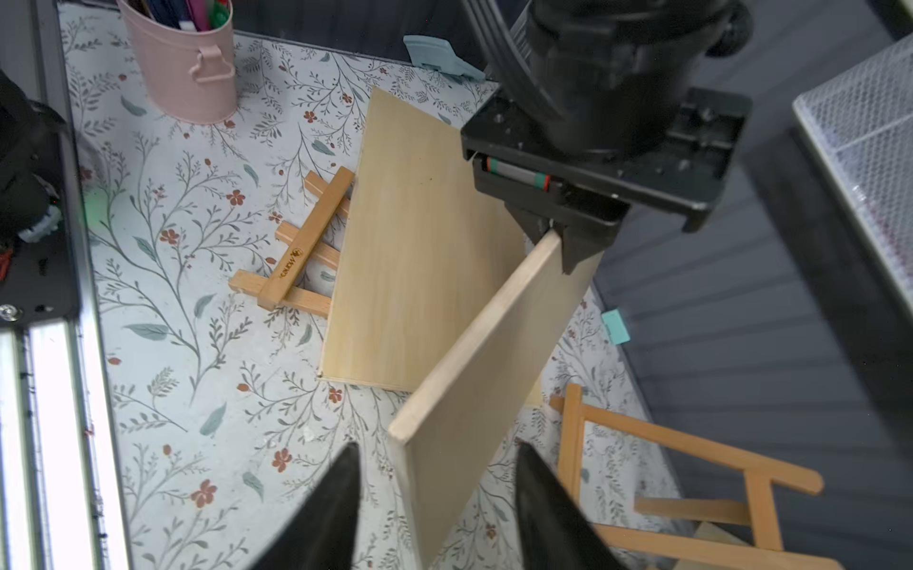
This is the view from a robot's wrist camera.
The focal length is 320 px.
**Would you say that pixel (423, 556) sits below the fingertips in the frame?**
yes

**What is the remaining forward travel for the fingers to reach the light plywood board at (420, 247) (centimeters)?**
34.8

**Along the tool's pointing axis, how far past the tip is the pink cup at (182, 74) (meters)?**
0.317

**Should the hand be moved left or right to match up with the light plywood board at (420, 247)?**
left

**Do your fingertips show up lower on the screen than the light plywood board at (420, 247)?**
yes

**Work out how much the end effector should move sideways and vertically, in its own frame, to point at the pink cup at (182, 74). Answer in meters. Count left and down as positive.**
(+0.270, -0.118)

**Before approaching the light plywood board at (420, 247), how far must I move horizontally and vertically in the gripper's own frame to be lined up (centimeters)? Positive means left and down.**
(+3.4, +7.1)

